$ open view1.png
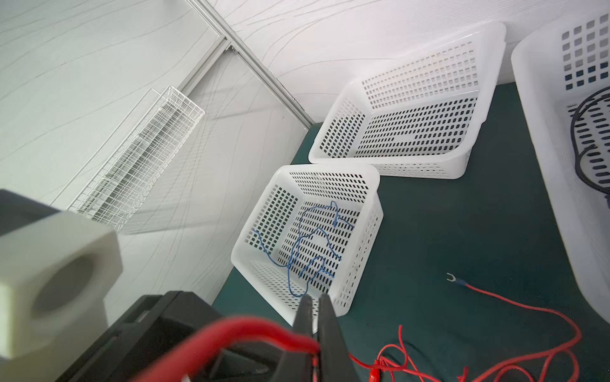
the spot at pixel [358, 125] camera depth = 60.4 cm.
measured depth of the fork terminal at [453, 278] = 29.8 cm.
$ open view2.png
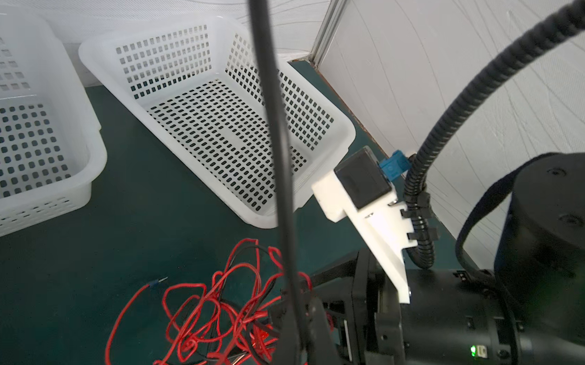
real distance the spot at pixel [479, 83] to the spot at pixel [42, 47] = 45.9 cm.
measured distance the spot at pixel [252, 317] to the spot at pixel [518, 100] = 53.8 cm.
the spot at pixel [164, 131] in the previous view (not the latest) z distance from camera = 57.8 cm.
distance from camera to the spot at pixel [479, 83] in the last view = 7.8 cm.
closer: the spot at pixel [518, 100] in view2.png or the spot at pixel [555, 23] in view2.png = The spot at pixel [555, 23] in view2.png.
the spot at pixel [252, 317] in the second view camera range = 21.3 cm.
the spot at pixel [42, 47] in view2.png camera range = 30.6 cm.
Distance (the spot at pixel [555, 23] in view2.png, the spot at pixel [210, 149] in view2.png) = 41.1 cm.
